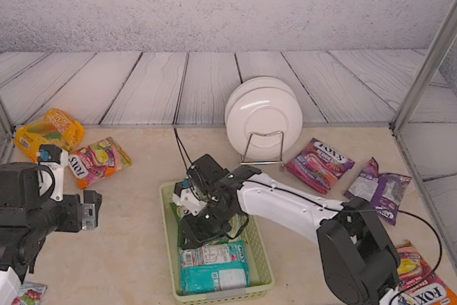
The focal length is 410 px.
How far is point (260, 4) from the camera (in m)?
0.980
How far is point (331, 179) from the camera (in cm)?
109.5
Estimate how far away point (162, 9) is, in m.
0.988
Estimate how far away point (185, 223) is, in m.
0.844
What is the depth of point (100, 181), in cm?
109.9
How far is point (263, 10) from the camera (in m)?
0.992
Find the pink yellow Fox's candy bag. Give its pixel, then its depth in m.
(88, 164), 1.121 m
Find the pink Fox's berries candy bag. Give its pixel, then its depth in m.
(318, 166), 1.110 m
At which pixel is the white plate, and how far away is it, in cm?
(263, 115), 104.0 cm
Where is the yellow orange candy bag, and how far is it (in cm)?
(58, 129), 117.4 cm
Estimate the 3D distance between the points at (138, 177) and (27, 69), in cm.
42.1
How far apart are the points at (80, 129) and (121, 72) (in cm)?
20.4
